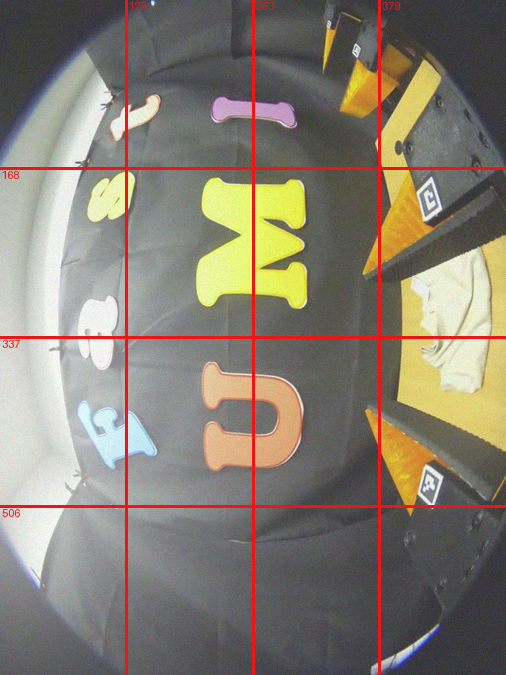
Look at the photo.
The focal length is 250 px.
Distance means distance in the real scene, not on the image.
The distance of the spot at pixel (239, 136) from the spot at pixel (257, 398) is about 0.779 m.
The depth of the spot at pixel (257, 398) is 0.637 m.
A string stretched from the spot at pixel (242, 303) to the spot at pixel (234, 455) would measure 0.418 m.
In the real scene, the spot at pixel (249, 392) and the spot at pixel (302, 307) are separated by 0.271 m, point to point.
